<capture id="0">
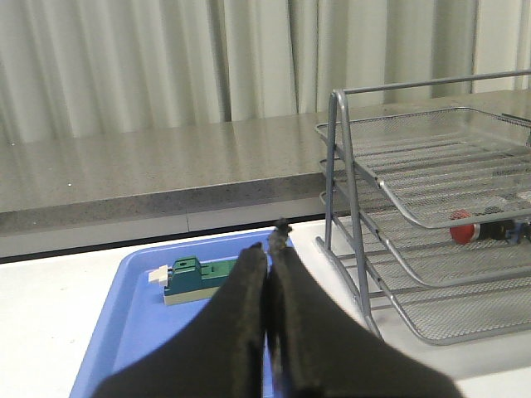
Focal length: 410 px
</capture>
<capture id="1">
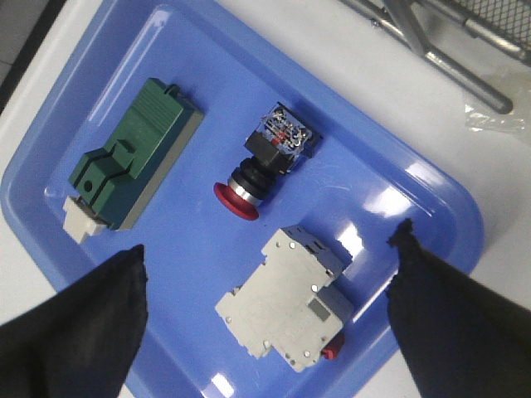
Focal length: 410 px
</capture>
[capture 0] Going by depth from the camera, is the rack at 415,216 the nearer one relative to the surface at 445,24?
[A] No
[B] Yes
[B]
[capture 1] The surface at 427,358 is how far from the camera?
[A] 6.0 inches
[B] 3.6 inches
[B]
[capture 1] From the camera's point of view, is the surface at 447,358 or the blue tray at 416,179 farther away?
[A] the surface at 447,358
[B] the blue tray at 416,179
[B]
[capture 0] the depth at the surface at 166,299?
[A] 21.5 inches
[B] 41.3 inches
[A]
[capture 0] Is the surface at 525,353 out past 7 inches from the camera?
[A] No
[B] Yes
[B]
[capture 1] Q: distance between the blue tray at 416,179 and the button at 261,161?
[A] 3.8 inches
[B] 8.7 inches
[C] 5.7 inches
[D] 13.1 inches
[A]
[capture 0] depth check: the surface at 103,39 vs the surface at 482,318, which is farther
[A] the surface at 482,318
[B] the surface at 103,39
[B]
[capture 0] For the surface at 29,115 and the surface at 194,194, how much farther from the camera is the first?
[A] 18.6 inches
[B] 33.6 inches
[A]
